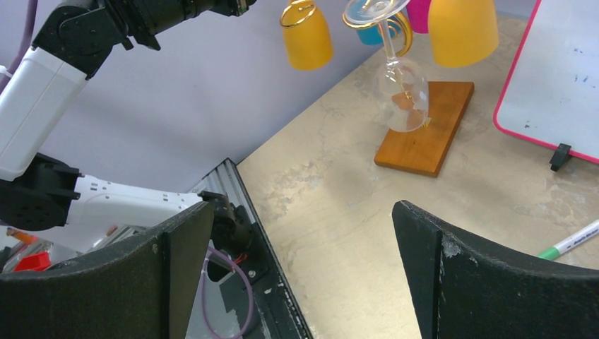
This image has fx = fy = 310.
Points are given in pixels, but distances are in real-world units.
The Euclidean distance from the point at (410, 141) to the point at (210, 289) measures fifty centimetres.
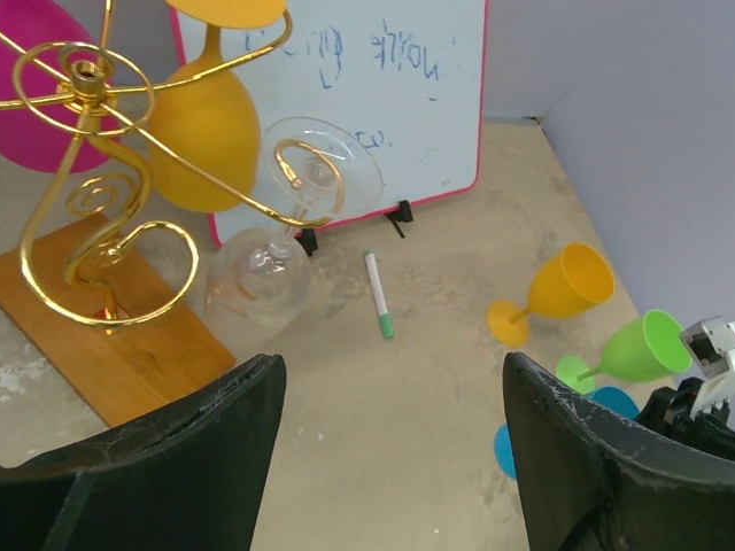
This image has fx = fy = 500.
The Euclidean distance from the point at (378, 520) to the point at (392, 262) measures thirty-two centimetres.
